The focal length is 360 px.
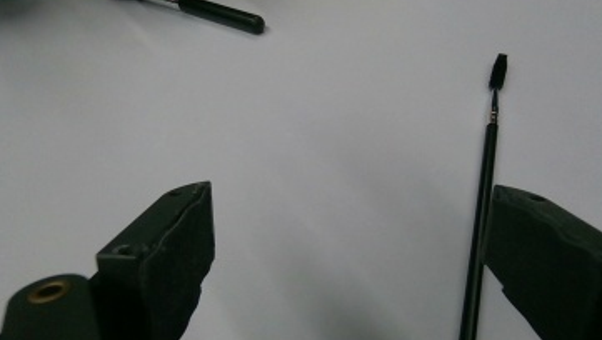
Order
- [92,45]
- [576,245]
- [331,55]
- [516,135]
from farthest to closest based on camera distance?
[92,45] > [331,55] > [516,135] > [576,245]

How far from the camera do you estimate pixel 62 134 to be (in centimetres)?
22.2

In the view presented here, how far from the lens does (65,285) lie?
63 mm

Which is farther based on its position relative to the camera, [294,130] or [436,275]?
[294,130]

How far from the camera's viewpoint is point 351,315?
0.141 meters

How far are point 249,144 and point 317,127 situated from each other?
0.038 metres

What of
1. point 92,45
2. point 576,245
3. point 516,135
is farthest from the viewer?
point 92,45

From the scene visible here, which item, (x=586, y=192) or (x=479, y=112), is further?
(x=479, y=112)

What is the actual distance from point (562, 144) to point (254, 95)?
0.549 feet

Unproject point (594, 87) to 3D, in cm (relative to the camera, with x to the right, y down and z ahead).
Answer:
(16.1, -4.5, 19.2)

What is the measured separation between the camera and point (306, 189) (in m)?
0.178

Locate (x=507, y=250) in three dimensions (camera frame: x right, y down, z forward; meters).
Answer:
(0.049, 0.019, 0.084)

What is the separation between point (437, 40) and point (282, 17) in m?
0.111

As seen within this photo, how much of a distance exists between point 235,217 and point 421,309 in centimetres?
9.1

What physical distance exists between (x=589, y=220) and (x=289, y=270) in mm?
130

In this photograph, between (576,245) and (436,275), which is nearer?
(576,245)

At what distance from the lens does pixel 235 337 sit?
0.142 meters

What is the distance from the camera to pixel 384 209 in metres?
0.166

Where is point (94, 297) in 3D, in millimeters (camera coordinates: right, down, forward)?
(-37, 23, 65)

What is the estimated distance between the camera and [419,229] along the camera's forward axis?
6.22 inches

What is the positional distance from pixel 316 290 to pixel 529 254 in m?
0.090

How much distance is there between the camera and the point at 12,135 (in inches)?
8.89

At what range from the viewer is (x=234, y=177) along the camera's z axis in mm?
187
